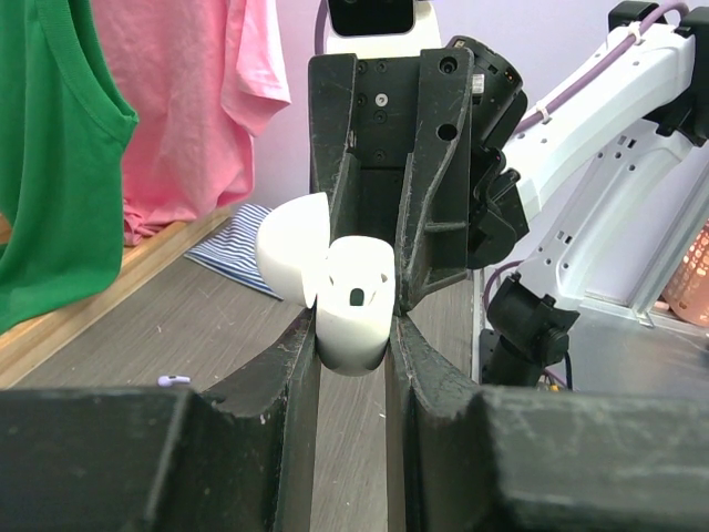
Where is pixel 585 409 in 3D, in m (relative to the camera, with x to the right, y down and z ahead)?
(0.018, 0.011, 0.034)

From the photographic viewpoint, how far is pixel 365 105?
202mm

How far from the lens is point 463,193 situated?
18.7 cm

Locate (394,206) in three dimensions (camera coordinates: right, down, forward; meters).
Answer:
(0.019, -0.029, 0.204)

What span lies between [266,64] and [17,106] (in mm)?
261

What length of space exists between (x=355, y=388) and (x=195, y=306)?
249 millimetres

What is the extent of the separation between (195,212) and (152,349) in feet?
0.82

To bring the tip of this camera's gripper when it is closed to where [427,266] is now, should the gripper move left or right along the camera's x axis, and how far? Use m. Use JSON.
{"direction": "right", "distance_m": 0.031}

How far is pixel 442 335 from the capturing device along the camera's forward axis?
0.63 m

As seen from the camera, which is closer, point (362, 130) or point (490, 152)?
point (362, 130)

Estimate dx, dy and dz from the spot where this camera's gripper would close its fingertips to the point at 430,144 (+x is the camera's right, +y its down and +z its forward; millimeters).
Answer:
(32, -65, 21)

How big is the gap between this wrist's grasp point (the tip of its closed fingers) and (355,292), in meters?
0.04

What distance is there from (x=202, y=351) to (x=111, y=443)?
20.75 inches

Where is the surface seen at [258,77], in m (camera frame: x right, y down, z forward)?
(-0.116, -0.231, 0.523)

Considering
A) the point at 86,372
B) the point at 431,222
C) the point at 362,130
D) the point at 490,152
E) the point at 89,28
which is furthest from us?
the point at 86,372

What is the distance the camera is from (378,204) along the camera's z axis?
0.675 ft

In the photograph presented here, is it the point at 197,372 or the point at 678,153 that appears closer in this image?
the point at 678,153

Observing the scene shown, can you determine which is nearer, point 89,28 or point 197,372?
point 89,28

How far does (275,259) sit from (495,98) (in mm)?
214

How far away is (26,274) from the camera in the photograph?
51.3 cm

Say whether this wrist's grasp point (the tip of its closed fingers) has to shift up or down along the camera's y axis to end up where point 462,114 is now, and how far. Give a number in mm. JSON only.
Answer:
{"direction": "up", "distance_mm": 79}

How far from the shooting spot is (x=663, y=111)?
372mm

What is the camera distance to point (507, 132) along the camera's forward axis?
300 mm

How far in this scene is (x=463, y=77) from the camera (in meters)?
0.18

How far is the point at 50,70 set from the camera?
0.37 m

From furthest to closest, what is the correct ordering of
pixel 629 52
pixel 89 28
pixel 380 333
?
pixel 89 28 → pixel 629 52 → pixel 380 333

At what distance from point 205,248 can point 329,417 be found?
0.37 m
